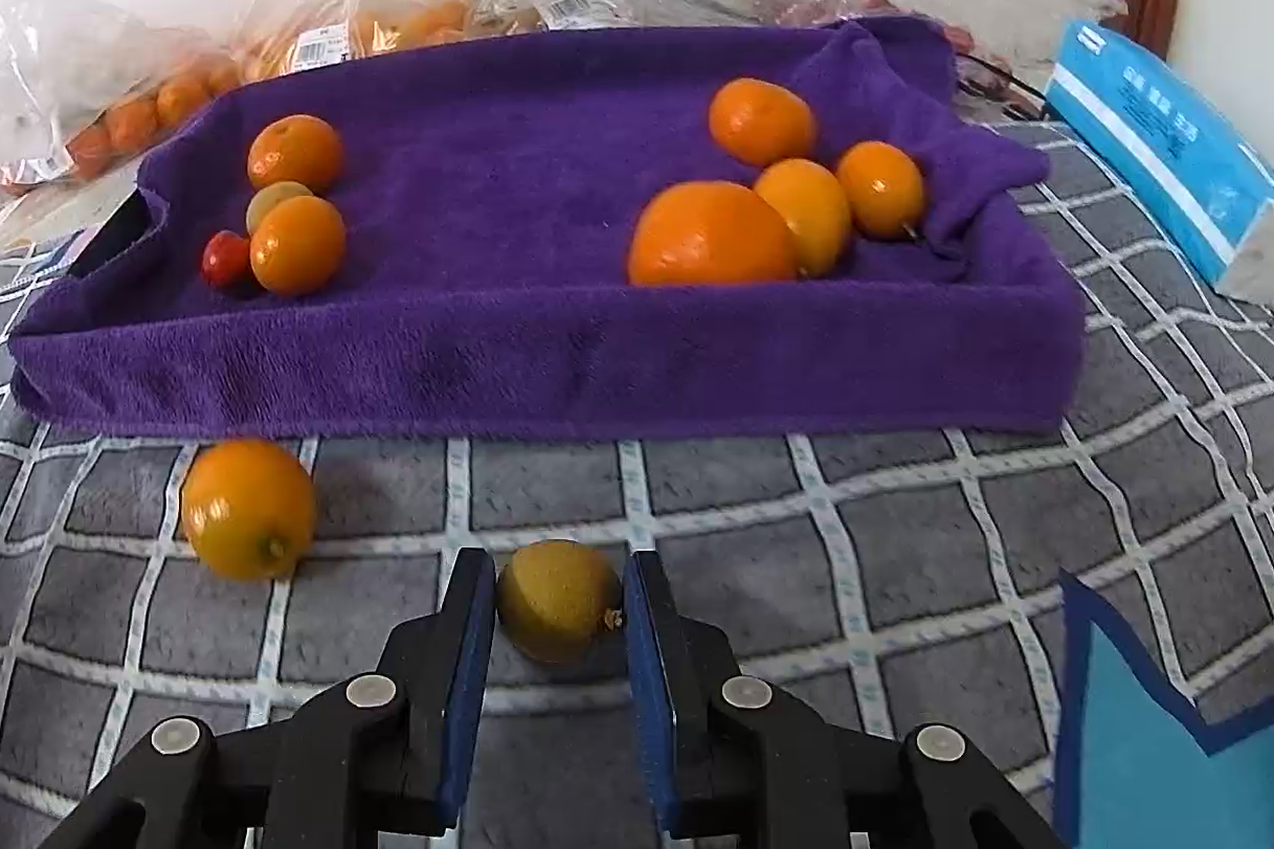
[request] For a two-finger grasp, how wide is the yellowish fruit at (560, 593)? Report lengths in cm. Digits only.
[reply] 2.3
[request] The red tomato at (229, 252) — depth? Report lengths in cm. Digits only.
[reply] 19.5
